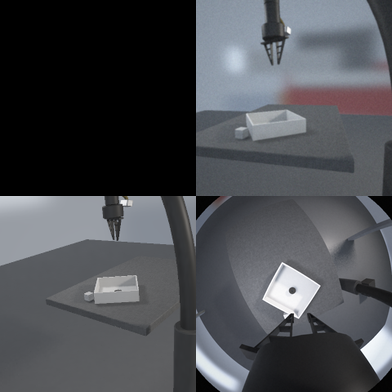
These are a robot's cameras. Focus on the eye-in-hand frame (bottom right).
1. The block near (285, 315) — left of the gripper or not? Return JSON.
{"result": true}
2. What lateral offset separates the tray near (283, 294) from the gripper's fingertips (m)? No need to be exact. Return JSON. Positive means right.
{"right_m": -0.06}
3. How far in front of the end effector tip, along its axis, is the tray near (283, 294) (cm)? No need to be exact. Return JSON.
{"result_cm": 22}
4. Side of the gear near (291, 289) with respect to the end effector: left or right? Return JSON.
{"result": "left"}
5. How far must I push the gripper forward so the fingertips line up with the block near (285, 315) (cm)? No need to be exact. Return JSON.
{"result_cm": 20}
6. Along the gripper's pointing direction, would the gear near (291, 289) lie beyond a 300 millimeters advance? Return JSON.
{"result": false}
